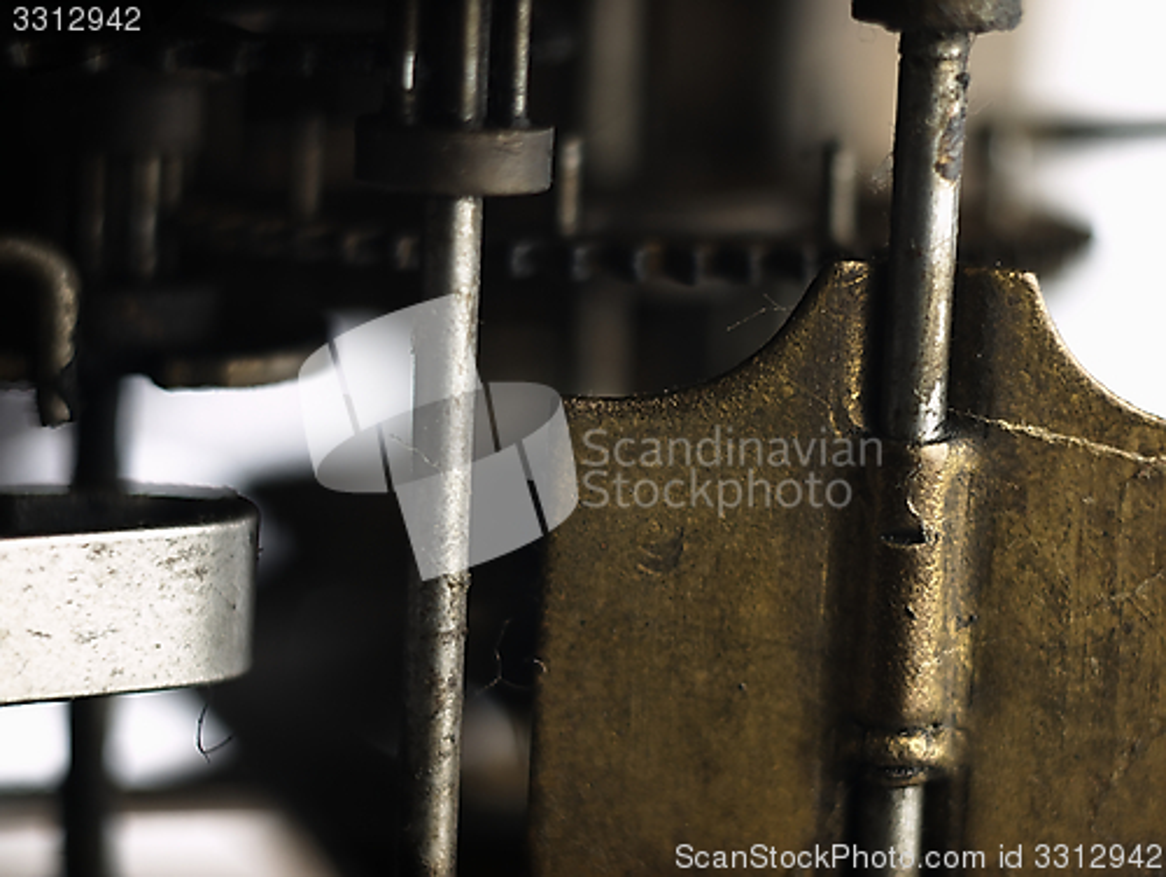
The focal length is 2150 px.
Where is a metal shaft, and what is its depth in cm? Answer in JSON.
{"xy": [922, 234], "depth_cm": 6.9}
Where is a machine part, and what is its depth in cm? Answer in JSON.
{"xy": [579, 253], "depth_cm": 8.3}
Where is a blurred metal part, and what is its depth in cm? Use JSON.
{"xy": [453, 159], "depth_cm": 6.9}
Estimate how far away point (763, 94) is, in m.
0.088
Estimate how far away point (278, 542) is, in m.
0.090
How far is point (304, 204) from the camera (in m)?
0.087
